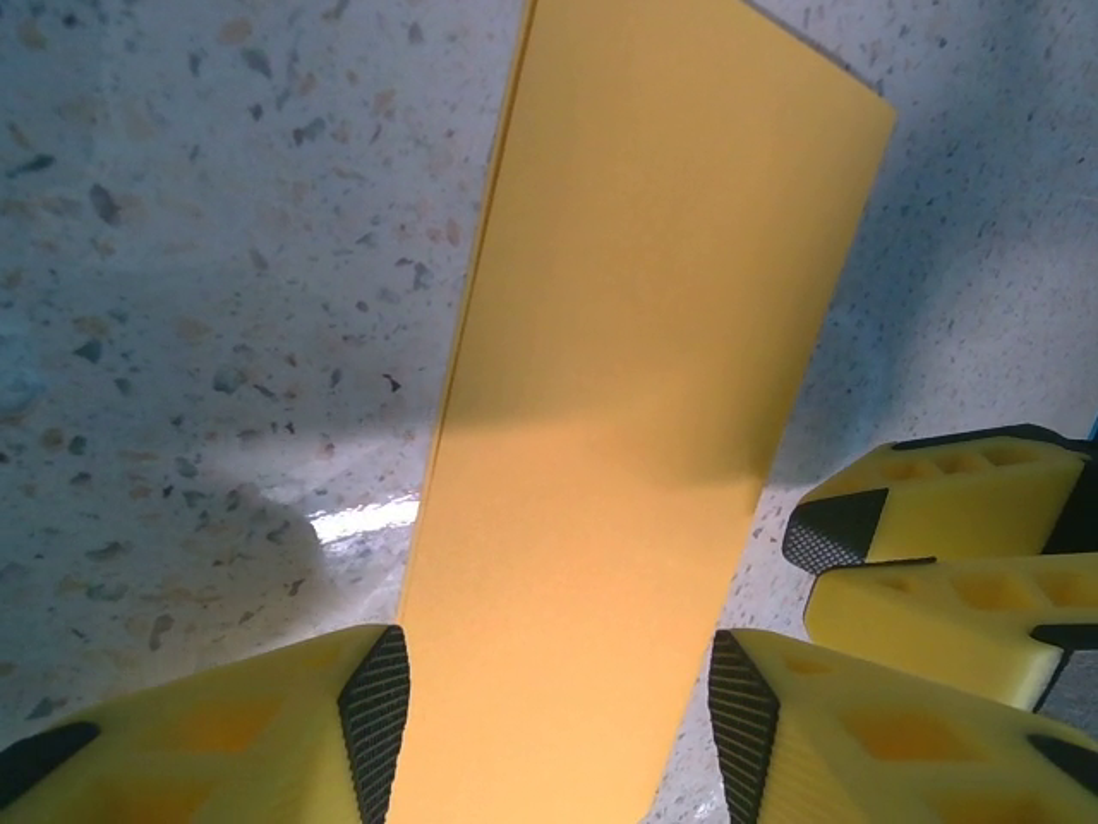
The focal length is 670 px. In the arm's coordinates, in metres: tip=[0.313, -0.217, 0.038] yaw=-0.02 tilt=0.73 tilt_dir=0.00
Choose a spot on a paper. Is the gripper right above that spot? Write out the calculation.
Paper: at (688, 158)
Spot straight below the gripper: (446, 560)
Gap right in the picture: about 0.054 m
Gap up in the picture: about 0.060 m
Picture right, in the arm's axes = (cos(yaw), sin(yaw)) = (cos(-0.02), sin(-0.02)) = (1.000, -0.020)
Picture up, in the arm's axes = (-sin(yaw), cos(yaw)) = (0.020, 1.000)
Move = gap right * picture right + gap up * picture up = 0.054 * (1.000, -0.020) + 0.060 * (0.020, 1.000) = (0.055, 0.059) m
Goal = tip + move = (0.313, -0.217) + (0.055, 0.059) = (0.368, -0.158) m
Distance to move = sqrt(0.055^2 + 0.059^2) = 0.081 m
Lined up (within 0.02 m)? 0.081 >= 0.02, so no
